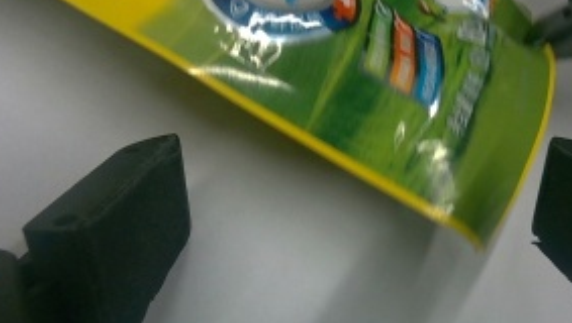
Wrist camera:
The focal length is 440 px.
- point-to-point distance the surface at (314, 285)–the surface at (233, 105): 0.053 metres
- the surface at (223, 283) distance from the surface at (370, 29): 0.076 metres
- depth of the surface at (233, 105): 0.122 metres
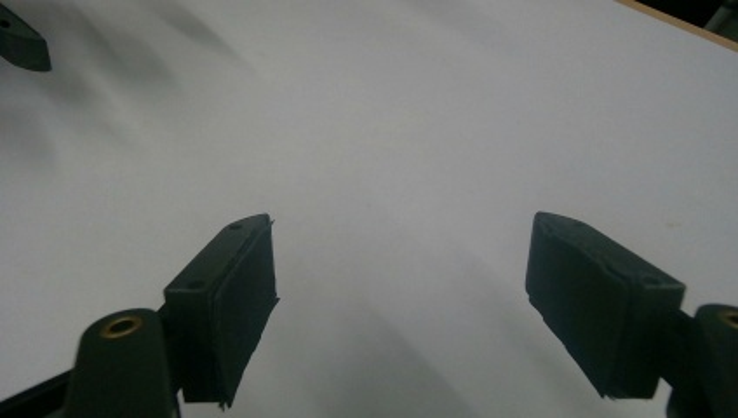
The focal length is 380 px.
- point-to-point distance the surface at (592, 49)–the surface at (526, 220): 0.205 metres
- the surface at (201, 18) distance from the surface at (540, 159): 0.240 metres
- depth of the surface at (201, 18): 0.260 metres
